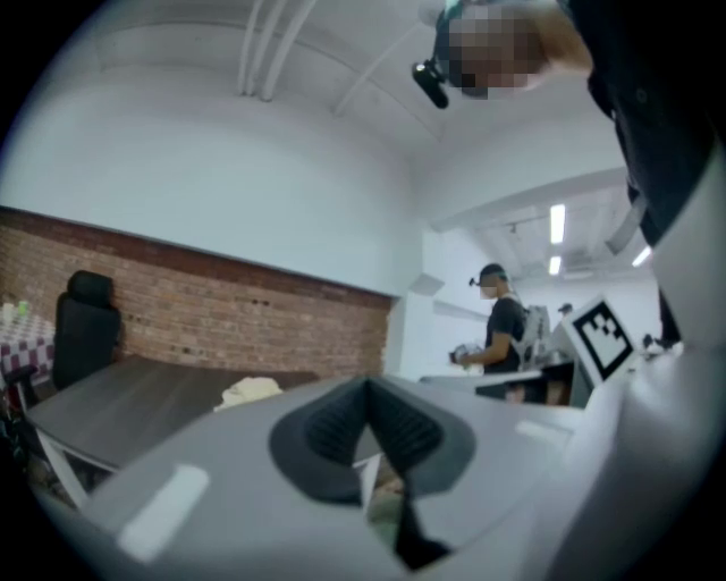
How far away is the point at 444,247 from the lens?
5.346 ft

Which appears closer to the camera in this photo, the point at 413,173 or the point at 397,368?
the point at 397,368

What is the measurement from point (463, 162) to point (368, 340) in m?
1.88

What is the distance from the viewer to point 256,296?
3.106 ft

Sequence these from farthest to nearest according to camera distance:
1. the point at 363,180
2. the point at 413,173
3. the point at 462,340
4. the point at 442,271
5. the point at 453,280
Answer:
the point at 462,340
the point at 453,280
the point at 413,173
the point at 442,271
the point at 363,180

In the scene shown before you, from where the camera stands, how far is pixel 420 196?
1.67 metres

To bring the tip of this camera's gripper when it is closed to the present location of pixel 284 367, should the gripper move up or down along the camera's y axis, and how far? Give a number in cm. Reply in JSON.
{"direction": "down", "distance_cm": 45.3}

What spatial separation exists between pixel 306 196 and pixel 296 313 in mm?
799

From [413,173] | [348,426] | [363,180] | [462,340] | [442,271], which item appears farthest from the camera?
[462,340]

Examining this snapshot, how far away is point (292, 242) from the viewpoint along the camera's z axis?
0.98m

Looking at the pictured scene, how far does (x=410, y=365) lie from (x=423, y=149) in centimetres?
237.8

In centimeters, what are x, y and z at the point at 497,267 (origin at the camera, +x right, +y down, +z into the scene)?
(91.6, -15.7, 101.6)

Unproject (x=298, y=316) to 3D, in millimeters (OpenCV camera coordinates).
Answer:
(-451, 177, 1094)

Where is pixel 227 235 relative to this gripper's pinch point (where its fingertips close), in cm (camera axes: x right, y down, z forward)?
(-76.1, -34.9, 64.5)

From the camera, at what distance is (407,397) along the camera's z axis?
0.07 meters

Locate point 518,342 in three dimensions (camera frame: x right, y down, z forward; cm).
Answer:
(89.0, 30.6, 77.4)

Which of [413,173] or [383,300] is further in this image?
[413,173]

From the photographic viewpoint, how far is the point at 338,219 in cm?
118.2

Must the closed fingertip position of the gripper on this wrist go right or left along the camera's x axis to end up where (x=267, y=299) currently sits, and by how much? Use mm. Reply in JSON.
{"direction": "left", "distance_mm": 628}

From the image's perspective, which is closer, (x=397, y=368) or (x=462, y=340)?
(x=397, y=368)

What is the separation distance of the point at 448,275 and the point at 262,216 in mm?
2030

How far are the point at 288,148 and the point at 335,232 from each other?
0.74 meters

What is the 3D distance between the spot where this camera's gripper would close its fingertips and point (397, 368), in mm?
1416

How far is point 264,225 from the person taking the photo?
88.0 centimetres

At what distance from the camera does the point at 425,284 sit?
1.50m

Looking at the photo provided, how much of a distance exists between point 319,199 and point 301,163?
314 mm

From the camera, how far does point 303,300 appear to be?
3.682 ft
